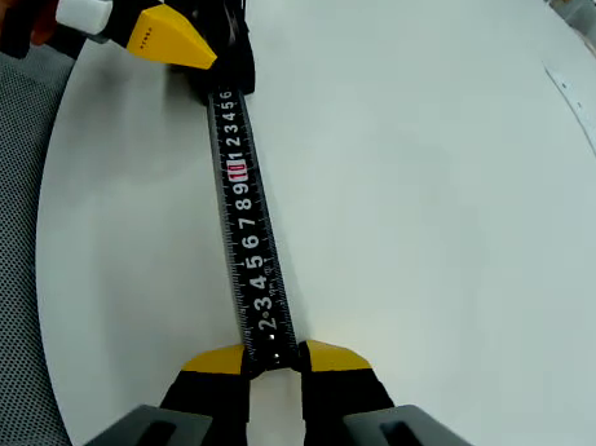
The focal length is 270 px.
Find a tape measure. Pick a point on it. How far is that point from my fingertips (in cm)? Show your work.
Where the fingertips would meet: at (286, 339), depth ≈ 12.5 cm
Tape measure: at (261, 301), depth ≈ 11.8 cm
Ahead = object depth - fingertip depth = 11.8 - 12.5 = -0.7 cm
Right of the fingertips ≈ -1.1 cm
Down from the fingertips ≈ -2.3 cm
Total distance = √(ahead² + right² + down²) = √((-0.7)² + (-1.1)² + (-2.3)²) = 2.6 cm
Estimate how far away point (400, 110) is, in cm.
16.1
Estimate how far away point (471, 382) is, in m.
0.106
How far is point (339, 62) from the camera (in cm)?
17.7
